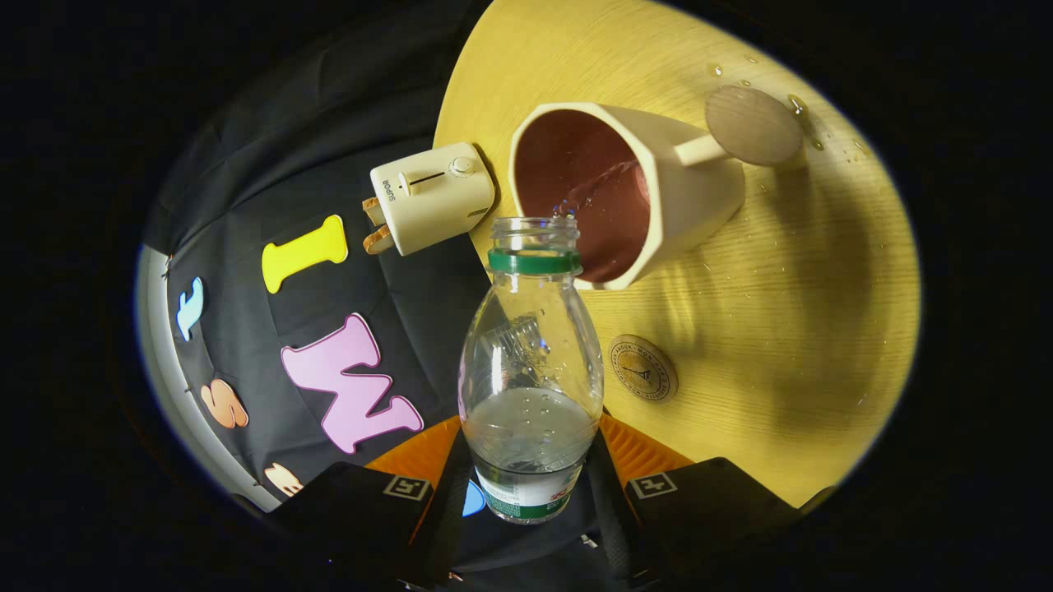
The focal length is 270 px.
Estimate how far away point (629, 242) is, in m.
0.121
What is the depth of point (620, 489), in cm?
6.9
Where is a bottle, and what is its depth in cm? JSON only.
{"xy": [531, 358], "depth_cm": 8.7}
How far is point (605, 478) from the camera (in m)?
0.077
